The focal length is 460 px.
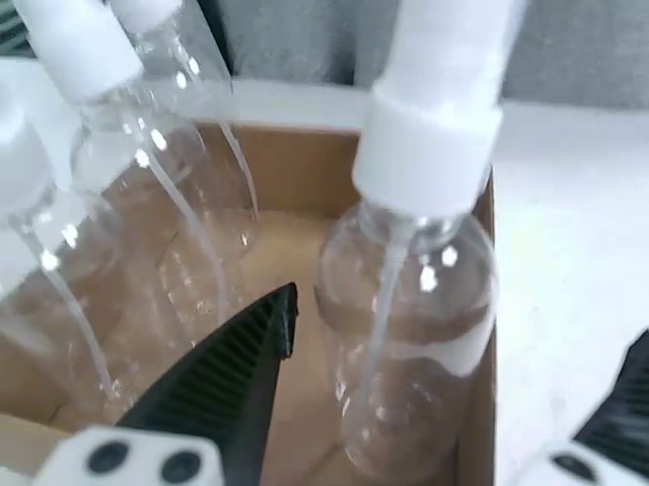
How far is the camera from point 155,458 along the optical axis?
7.1cm

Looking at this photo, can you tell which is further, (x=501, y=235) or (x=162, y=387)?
(x=501, y=235)

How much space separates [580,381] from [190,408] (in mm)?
158

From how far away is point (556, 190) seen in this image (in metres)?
0.268

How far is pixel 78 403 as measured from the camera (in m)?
0.180

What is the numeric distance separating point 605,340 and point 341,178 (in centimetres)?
14.1

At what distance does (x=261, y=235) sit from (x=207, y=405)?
15.8cm

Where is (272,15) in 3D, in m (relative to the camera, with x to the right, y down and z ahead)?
(-0.047, -0.175, 0.353)

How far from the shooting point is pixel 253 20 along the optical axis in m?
0.363

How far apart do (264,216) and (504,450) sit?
0.161 metres

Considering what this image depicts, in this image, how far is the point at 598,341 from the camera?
0.194 m

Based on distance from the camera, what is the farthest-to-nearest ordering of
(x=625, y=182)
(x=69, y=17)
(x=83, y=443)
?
1. (x=625, y=182)
2. (x=69, y=17)
3. (x=83, y=443)

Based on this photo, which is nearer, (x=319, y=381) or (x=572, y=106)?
(x=319, y=381)

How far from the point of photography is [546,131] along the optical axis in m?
0.314

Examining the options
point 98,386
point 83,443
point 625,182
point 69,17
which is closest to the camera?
point 83,443

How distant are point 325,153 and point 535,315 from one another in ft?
0.408

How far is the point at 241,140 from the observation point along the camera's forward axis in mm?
229

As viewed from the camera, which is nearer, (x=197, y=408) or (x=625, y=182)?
(x=197, y=408)

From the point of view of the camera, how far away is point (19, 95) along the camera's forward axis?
0.355m

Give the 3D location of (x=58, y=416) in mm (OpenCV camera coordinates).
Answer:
(-107, 67, 177)

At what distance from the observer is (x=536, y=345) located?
0.637ft

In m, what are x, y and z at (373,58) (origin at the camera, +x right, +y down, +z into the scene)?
(0.031, -0.140, 0.347)

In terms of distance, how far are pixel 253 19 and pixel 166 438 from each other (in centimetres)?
35.6
